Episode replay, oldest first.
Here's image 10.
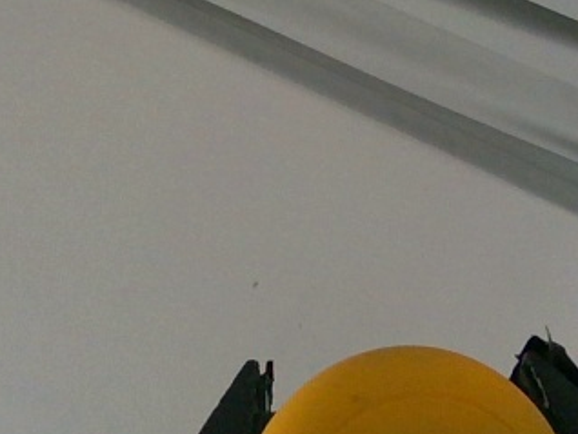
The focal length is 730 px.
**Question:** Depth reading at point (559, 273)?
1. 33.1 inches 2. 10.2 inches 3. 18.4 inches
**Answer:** 1

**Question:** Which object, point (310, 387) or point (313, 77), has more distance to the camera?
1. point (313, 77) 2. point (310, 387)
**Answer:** 1

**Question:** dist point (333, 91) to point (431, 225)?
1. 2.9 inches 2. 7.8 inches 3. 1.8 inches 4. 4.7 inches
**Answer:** 2

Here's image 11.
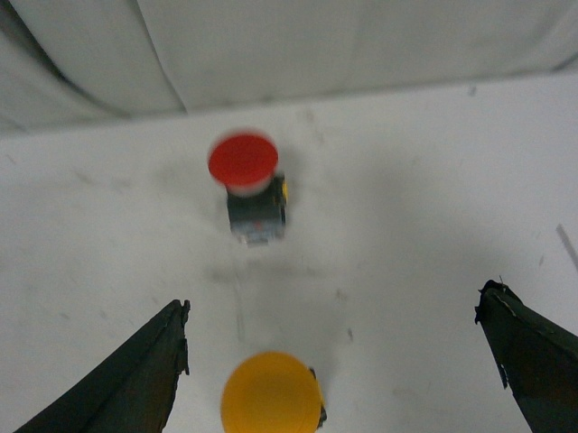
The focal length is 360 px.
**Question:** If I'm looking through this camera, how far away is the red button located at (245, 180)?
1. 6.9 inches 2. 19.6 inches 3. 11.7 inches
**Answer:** 1

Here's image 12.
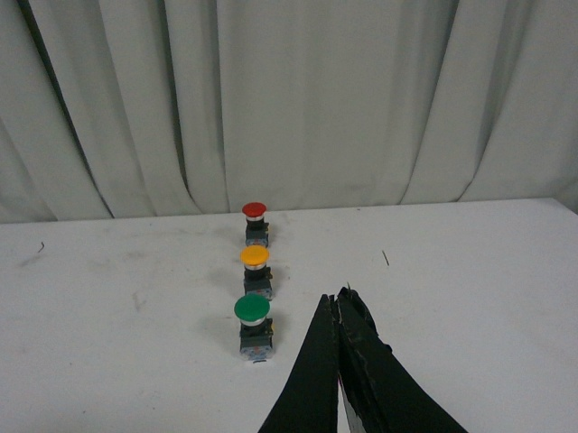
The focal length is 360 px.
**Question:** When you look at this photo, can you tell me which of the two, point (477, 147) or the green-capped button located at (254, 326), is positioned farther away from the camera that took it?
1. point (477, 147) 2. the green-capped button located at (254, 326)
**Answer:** 1

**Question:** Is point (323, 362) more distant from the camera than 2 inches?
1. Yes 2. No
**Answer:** 1

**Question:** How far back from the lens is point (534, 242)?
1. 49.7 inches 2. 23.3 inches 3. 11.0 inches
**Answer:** 2

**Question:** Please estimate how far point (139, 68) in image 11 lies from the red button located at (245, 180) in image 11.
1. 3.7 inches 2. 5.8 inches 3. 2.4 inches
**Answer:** 2

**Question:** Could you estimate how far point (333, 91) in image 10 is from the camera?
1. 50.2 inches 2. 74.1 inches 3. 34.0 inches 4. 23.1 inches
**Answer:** 3

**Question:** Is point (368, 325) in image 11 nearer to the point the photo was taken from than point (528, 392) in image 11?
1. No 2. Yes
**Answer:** 1

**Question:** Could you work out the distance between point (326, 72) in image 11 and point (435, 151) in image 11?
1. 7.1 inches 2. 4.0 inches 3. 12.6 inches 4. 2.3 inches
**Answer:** 2

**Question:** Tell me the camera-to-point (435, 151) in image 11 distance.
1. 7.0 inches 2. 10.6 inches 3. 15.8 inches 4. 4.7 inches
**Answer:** 2

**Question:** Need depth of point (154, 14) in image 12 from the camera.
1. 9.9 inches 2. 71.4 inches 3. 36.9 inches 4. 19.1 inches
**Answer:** 4

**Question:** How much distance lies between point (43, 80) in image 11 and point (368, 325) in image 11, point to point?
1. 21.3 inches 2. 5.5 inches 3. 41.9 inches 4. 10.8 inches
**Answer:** 4

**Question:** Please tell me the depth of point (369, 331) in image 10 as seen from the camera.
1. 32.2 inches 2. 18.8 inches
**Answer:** 1

